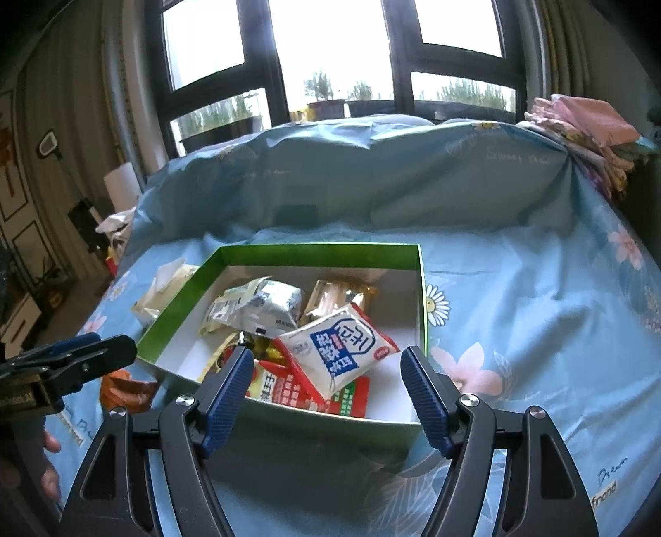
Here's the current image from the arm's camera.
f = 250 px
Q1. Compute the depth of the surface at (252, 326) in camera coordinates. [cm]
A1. Close to 23.6 cm.

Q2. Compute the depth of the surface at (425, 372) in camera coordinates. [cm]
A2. Close to 9.0 cm.

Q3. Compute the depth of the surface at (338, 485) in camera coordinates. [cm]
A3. Close to 15.2 cm.

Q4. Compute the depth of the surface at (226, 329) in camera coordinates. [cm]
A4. Close to 30.5 cm.

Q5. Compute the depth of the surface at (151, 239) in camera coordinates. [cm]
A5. Close to 59.7 cm.

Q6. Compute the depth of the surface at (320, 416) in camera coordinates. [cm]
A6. Close to 14.1 cm.

